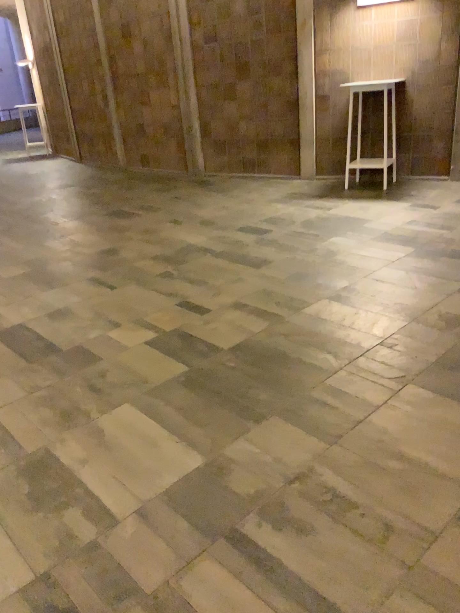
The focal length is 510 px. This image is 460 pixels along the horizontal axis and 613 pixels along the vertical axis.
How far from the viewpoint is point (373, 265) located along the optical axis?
3824 mm

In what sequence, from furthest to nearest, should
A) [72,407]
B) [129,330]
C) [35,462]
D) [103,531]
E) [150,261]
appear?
[150,261]
[129,330]
[72,407]
[35,462]
[103,531]

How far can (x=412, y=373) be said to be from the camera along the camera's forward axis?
2443 millimetres

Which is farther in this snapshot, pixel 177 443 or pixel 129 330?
pixel 129 330

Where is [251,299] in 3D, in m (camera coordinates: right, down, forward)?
(0.15, 0.00, 3.43)

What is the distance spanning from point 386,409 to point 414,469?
38cm

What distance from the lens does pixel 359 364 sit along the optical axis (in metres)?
2.57

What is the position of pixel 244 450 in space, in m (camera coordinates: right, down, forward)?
(0.06, 0.60, 2.04)

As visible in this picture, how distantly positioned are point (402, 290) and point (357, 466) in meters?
1.74

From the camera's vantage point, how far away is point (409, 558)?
1532 mm

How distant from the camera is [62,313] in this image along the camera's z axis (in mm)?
3482

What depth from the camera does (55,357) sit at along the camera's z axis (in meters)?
2.92

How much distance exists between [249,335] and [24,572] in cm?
168

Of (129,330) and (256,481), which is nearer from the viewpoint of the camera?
(256,481)

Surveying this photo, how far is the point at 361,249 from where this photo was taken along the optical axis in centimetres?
423

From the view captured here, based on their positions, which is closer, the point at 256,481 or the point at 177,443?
the point at 256,481

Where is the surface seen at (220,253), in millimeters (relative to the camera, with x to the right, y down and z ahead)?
(-74, -397, 4395)

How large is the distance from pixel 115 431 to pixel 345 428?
0.99 m

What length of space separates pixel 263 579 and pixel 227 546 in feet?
0.56

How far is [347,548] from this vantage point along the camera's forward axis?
1.58m

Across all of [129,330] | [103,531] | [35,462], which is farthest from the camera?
[129,330]

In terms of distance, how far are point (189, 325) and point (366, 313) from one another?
3.54 feet

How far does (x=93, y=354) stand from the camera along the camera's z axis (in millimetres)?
2902
